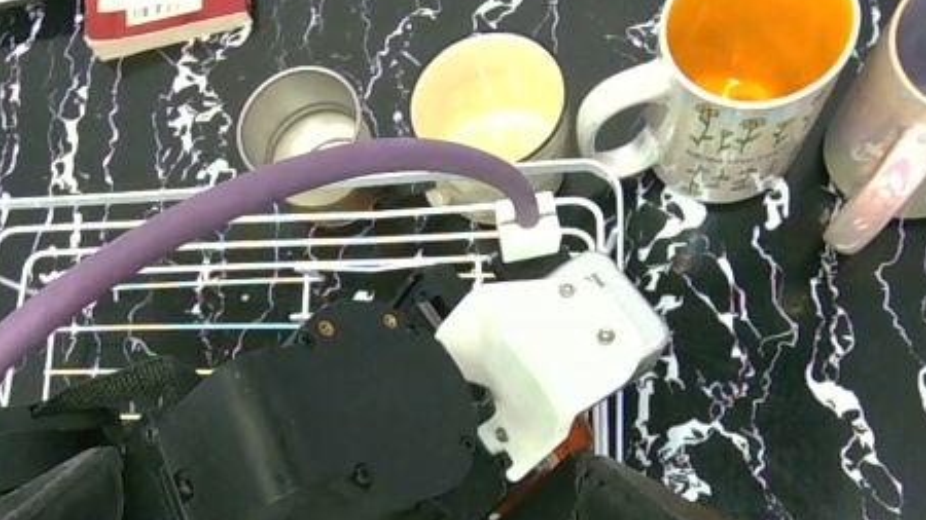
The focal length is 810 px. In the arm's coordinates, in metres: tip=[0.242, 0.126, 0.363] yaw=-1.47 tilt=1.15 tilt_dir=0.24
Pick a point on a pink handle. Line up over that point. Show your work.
Pink handle: pixel (894, 186)
Spot straight below the gripper: (402, 499)
Error right in the image ~ 0.187 m
Error up in the image ~ 0.156 m
Image right, in the arm's axes = (cos(yaw), sin(yaw)) = (cos(-1.47), sin(-1.47)) = (0.101, -0.995)
Image up, in the arm's axes = (-sin(yaw), cos(yaw)) = (0.995, 0.101)
Move = error right * image right + error up * image up = 0.187 * (0.101, -0.995) + 0.156 * (0.995, 0.101) = (0.174, -0.170) m
New position = tip + move = (0.242, 0.126) + (0.174, -0.170) = (0.416, -0.044) m
Distance to move = sqrt(0.174**2 + (-0.170)**2) = 0.243 m
Already lined up (within 0.02 m)? 0.243 >= 0.02, so no
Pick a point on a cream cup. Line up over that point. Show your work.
Cream cup: pixel (492, 91)
Spot straight below the gripper: (402, 499)
Error right in the image ~ 0.002 m
Error up in the image ~ 0.273 m
Image right, in the arm's axes = (cos(yaw), sin(yaw)) = (cos(-1.47), sin(-1.47)) = (0.101, -0.995)
Image up, in the arm's axes = (-sin(yaw), cos(yaw)) = (0.995, 0.101)
Move = error right * image right + error up * image up = 0.002 * (0.101, -0.995) + 0.273 * (0.995, 0.101) = (0.272, 0.026) m
New position = tip + move = (0.242, 0.126) + (0.272, 0.026) = (0.514, 0.152) m
Distance to move = sqrt(0.272**2 + 0.026**2) = 0.273 m
Already lined up (within 0.02 m)? 0.273 >= 0.02, so no
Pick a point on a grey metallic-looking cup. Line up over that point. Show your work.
Grey metallic-looking cup: pixel (303, 120)
Spot straight below the gripper: (402, 499)
Error right in the image ~ -0.122 m
Error up in the image ~ 0.274 m
Image right, in the arm's axes = (cos(yaw), sin(yaw)) = (cos(-1.47), sin(-1.47)) = (0.101, -0.995)
Image up, in the arm's axes = (-sin(yaw), cos(yaw)) = (0.995, 0.101)
Move = error right * image right + error up * image up = -0.122 * (0.101, -0.995) + 0.274 * (0.995, 0.101) = (0.260, 0.149) m
New position = tip + move = (0.242, 0.126) + (0.260, 0.149) = (0.502, 0.275) m
Distance to move = sqrt(0.260**2 + 0.149**2) = 0.300 m
Already lined up (within 0.02 m)? 0.300 >= 0.02, so no
